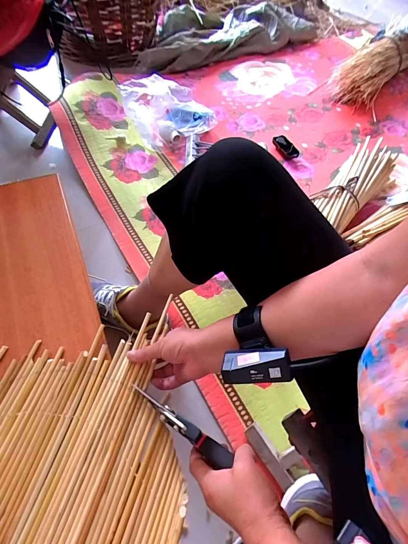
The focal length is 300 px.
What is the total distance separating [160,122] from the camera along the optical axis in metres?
1.008

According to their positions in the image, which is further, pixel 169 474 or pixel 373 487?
pixel 169 474

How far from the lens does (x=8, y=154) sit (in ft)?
3.190

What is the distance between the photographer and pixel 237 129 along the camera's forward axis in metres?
1.105

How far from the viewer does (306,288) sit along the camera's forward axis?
1.048 feet

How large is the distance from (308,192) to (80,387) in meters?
0.885

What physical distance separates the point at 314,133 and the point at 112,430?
119.0cm

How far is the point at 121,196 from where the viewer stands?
892 millimetres

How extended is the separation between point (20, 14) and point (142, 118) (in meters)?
0.380

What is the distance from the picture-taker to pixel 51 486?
35.7 centimetres

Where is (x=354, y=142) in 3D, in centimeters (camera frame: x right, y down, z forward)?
(56.8, -48.6, 113.4)

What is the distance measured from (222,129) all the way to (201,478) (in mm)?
1035

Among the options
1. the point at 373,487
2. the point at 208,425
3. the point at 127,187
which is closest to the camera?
the point at 373,487

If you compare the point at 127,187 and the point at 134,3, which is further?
the point at 134,3

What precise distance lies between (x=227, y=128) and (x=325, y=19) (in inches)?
51.42

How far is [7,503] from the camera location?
1.133 feet

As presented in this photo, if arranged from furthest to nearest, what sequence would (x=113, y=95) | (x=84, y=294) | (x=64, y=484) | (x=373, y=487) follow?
(x=113, y=95), (x=84, y=294), (x=64, y=484), (x=373, y=487)

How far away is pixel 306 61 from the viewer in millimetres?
1419

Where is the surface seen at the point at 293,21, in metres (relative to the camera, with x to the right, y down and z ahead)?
(0.459, -1.283, 1.540)

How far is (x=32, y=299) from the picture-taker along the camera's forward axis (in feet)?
1.567

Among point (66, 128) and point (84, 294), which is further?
point (66, 128)

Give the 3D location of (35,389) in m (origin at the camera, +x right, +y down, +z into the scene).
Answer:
(-0.226, 0.158, 0.404)

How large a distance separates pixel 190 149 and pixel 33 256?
47.7 centimetres
